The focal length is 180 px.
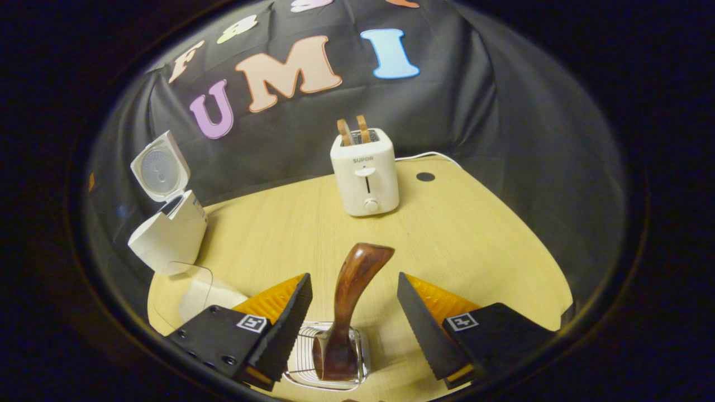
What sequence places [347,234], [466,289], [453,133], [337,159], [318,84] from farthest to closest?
[453,133], [318,84], [347,234], [337,159], [466,289]

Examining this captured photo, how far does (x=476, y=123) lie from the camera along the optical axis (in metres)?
0.532

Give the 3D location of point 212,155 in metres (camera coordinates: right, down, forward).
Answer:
(-0.659, -0.257, 0.582)

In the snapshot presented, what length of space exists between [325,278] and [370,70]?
703 mm

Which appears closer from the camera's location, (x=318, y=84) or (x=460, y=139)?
(x=318, y=84)

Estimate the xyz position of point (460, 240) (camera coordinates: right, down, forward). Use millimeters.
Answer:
(191, 75, 290)

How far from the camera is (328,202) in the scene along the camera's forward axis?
471mm

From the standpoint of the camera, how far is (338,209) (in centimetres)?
43.6

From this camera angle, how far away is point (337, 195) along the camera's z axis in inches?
19.31

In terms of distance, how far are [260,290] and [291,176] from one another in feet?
1.832

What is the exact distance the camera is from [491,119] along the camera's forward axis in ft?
1.661

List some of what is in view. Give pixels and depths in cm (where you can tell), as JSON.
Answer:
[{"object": "wooden table", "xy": [463, 234], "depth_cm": 30.0}, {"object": "wooden spoon", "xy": [349, 302], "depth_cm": 12.3}, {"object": "clear container", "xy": [195, 290]}, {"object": "wire chopstick holder", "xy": [303, 357]}, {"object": "white toaster", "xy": [366, 176], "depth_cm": 32.5}]

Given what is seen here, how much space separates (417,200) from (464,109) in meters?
0.496

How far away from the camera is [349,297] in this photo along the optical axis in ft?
0.399

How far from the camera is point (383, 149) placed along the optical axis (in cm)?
30.9

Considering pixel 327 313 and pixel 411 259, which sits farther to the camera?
pixel 411 259

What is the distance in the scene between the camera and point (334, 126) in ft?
1.942

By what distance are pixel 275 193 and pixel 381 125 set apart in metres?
0.466
